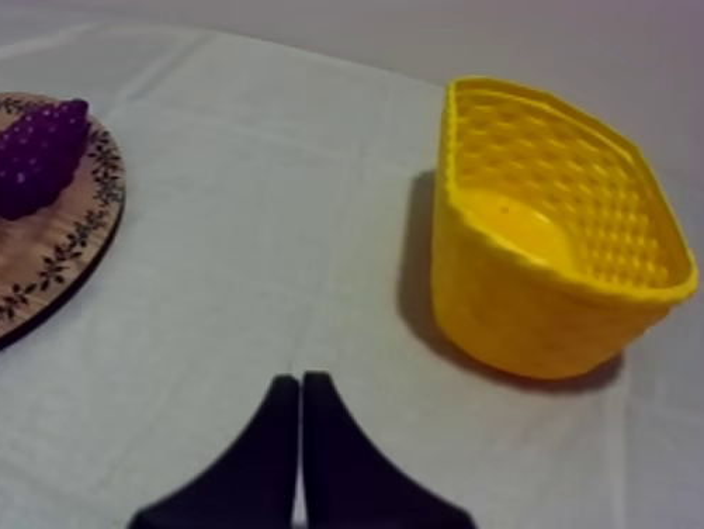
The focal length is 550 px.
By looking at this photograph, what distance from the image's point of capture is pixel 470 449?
300 millimetres

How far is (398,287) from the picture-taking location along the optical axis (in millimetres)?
376

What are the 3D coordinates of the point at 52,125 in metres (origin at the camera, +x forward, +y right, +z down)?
(0.345, -0.216, -0.102)

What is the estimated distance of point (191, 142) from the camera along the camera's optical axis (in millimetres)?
439

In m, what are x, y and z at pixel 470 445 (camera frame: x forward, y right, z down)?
(0.302, 0.070, 0.105)

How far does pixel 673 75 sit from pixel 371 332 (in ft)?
1.740

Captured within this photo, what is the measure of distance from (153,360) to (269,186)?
17.9 centimetres

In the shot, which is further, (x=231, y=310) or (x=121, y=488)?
(x=231, y=310)

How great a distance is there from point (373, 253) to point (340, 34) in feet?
1.089

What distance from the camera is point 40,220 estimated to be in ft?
1.096

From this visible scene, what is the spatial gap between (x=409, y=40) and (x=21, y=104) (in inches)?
16.66

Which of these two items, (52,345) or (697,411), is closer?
(52,345)

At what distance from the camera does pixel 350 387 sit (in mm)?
313

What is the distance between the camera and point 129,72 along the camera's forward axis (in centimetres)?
50.0

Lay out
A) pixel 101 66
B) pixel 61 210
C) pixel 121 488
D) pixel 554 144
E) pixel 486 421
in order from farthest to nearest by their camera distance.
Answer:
pixel 101 66
pixel 554 144
pixel 61 210
pixel 486 421
pixel 121 488

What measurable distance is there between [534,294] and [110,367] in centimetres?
23.4

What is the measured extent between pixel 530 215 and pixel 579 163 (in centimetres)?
6.5

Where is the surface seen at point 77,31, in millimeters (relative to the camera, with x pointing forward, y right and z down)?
(548, -322, -279)

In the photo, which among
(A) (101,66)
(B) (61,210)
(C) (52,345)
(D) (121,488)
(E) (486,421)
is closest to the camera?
(D) (121,488)

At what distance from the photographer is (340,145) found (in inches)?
18.95

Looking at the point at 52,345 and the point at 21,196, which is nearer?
the point at 52,345

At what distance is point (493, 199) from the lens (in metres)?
0.468

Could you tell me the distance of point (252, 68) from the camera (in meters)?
0.551
